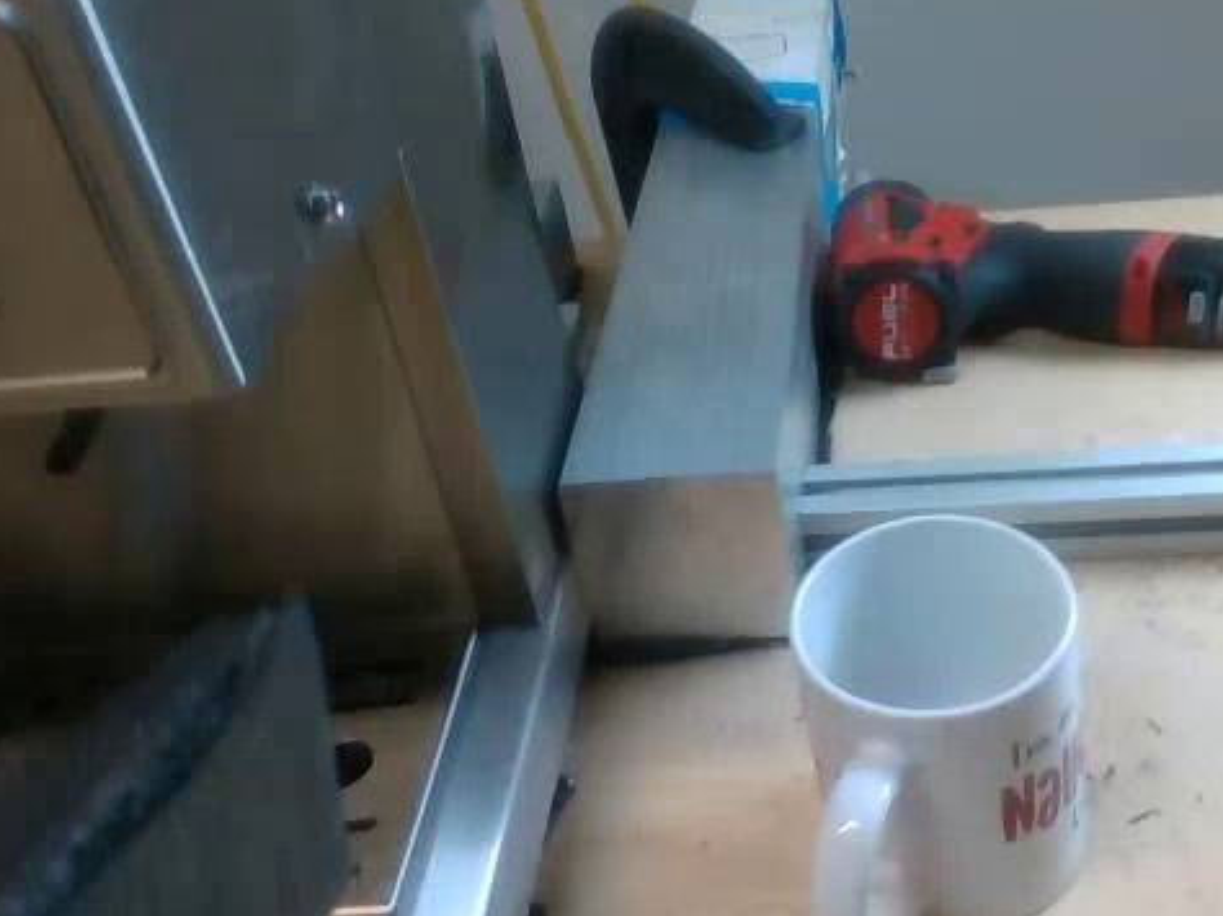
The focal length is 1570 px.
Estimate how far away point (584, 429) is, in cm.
56.6
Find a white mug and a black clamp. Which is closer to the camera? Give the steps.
White mug: at (937, 746), depth ≈ 41.4 cm
Black clamp: at (679, 76), depth ≈ 77.4 cm
Comparison: 41.4 < 77.4
Closer to the camera: white mug
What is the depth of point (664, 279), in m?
0.649
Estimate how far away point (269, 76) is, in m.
0.360
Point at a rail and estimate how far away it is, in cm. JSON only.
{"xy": [1131, 481], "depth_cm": 57.8}
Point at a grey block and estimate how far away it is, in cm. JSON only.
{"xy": [705, 347], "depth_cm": 60.1}
